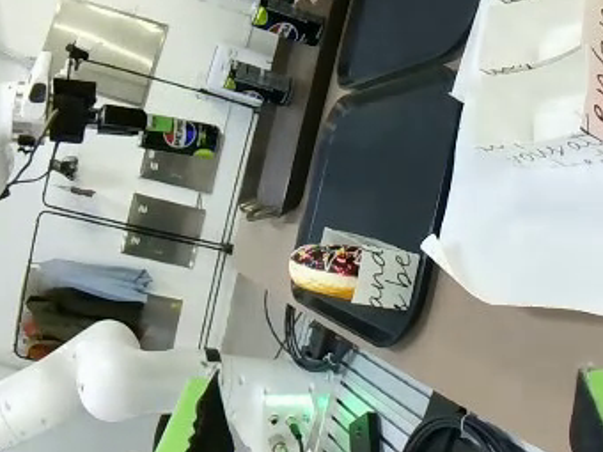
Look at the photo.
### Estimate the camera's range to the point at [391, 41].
The depth is 71.3 centimeters.

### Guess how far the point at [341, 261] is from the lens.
About 55.9 centimeters from the camera.

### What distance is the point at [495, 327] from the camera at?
43.7 centimeters, roughly.

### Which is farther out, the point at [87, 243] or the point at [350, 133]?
I think the point at [87, 243].

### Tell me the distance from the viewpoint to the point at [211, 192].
Estimated at 431.3 centimeters.

